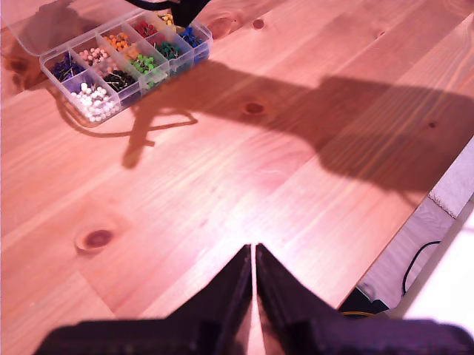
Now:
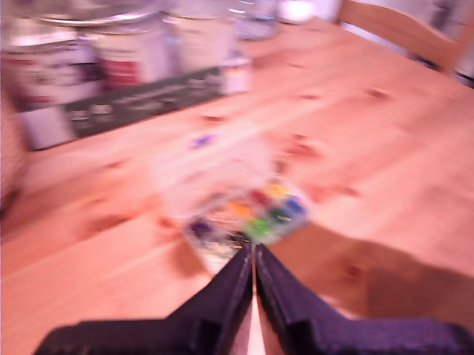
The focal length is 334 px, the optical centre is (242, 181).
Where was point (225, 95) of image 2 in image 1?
out of view
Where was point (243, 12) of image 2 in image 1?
out of view
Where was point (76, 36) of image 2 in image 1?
out of view
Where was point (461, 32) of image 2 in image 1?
out of view
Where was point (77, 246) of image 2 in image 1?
out of view
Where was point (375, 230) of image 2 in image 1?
[279, 65]
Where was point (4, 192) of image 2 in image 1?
out of view
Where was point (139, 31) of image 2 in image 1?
out of view
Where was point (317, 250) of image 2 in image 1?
[215, 89]
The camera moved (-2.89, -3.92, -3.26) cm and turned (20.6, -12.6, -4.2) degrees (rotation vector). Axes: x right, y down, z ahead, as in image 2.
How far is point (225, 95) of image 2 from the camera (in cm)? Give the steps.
In image 1: out of view, so can't triangulate
Depth by eye ~ 51.3 cm
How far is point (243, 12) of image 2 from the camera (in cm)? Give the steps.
In image 1: out of view, so can't triangulate
Depth by eye ~ 61.8 cm
